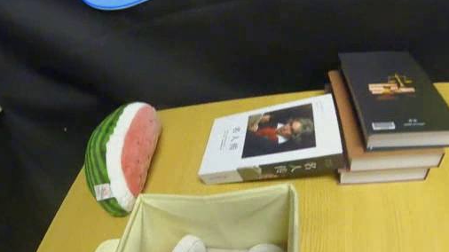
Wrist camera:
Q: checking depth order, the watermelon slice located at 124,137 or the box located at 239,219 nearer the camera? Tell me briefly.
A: The box is closer to the camera.
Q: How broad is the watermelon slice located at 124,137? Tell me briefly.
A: I'd put it at 146 mm.
